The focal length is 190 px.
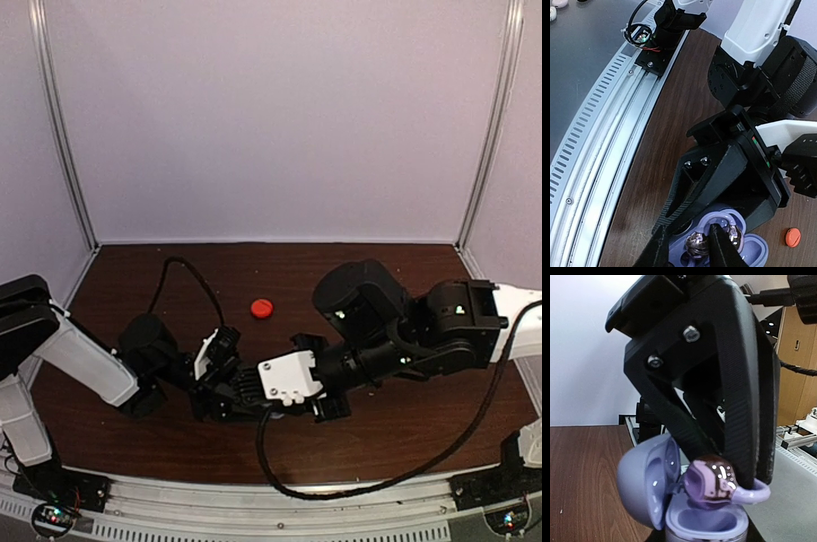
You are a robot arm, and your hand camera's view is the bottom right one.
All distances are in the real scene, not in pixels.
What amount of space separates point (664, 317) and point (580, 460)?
0.447 metres

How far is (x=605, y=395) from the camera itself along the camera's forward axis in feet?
2.055

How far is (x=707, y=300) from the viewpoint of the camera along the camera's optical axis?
6.3cm

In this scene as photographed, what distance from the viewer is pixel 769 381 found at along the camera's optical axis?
9.0 cm

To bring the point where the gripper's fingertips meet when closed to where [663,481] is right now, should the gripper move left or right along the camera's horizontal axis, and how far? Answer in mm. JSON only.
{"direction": "left", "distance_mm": 18}

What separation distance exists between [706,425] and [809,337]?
274.5 cm

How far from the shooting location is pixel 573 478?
13.65 inches

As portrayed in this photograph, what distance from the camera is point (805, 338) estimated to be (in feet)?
6.873

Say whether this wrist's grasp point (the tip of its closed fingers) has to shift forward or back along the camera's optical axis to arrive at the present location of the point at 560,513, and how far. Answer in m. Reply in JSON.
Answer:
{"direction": "forward", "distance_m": 0.158}

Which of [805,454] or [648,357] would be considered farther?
[805,454]

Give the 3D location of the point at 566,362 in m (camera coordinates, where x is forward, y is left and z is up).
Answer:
(0.539, 0.398, 0.153)

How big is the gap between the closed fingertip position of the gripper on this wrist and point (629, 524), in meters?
0.253

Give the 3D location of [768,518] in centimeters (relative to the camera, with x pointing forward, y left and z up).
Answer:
(30.1, -16.6, -22.0)

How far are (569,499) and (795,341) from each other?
297.5 cm

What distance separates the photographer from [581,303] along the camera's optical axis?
49.5cm

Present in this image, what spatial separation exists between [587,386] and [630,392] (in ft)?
0.522

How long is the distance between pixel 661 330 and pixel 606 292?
619mm

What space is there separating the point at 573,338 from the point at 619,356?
17.9 centimetres

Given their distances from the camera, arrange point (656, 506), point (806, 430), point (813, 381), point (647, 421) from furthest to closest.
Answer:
point (813, 381), point (806, 430), point (647, 421), point (656, 506)

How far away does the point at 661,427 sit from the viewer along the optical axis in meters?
0.508

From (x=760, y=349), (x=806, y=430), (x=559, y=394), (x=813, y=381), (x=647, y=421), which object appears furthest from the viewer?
(x=813, y=381)

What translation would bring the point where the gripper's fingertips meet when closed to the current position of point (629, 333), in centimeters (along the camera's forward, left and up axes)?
(0.2, 4.0, 9.6)

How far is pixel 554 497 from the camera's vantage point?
28.0 centimetres

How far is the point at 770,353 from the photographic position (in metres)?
0.093

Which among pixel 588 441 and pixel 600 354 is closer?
pixel 588 441

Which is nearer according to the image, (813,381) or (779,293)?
(779,293)

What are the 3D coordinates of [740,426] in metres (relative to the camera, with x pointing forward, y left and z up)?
(0.058, -0.018, -0.006)
